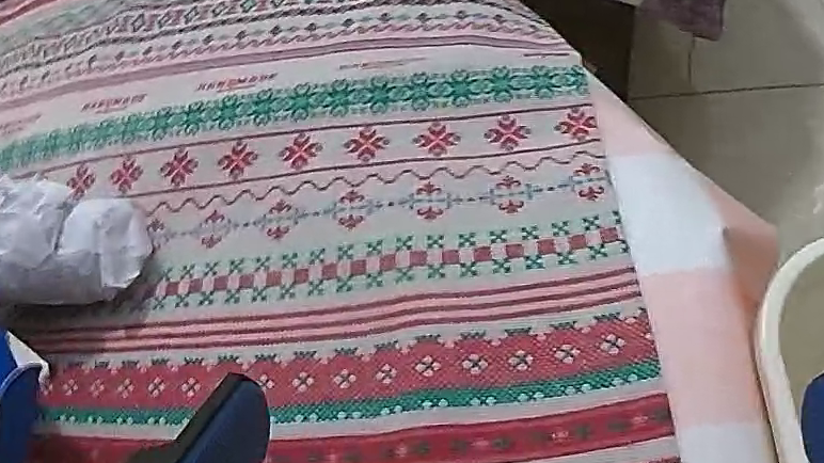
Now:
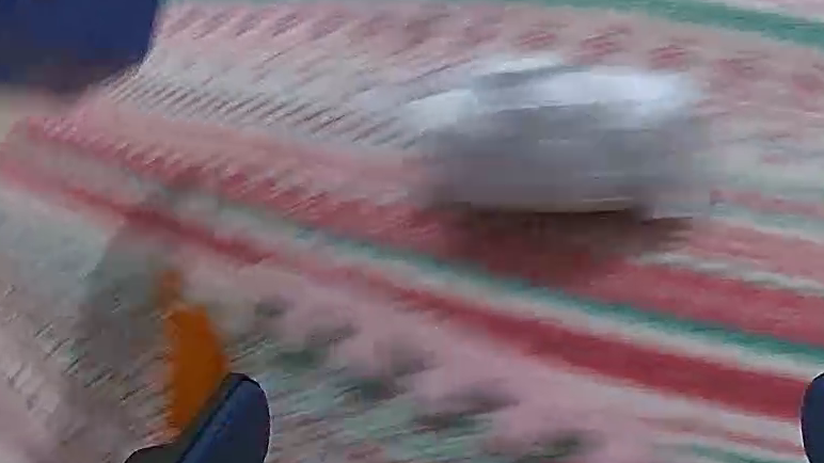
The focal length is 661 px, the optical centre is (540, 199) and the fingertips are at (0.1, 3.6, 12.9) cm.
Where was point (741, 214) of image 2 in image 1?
[168, 305]
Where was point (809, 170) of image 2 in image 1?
[233, 243]
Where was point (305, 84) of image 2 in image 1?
out of view
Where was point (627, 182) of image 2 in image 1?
[62, 307]
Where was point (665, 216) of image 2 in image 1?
[103, 324]
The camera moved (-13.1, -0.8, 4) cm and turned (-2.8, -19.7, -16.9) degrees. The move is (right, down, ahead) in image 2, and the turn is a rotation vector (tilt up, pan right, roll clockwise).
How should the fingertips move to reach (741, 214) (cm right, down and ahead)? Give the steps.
In image 1: (168, 305)
Lens distortion: too large to triangulate
Estimated depth ≈ 22.1 cm
Right of the camera ≈ 7.0 cm
Down from the camera ≈ 0.5 cm
From the fingertips = (right, down, depth) - fingertips = (7.0, 0.5, 22.1) - (0.1, 3.6, 12.9) = (6.9, -3.1, 9.2) cm
Between the fingers? no
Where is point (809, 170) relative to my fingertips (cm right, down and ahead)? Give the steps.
In image 1: (233, 243)
Lens distortion: too large to triangulate
Estimated depth ≈ 22.6 cm
Right of the camera ≈ 9.8 cm
Down from the camera ≈ -1.1 cm
From the fingertips = (right, down, depth) - fingertips = (9.8, -1.1, 22.6) - (0.1, 3.6, 12.9) = (9.7, -4.7, 9.7) cm
Between the fingers? no
